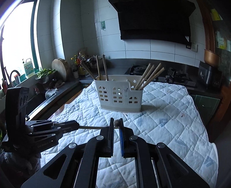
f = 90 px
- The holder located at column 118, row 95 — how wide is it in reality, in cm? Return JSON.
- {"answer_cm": 18.3}
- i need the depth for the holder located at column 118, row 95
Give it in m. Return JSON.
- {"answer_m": 0.345}
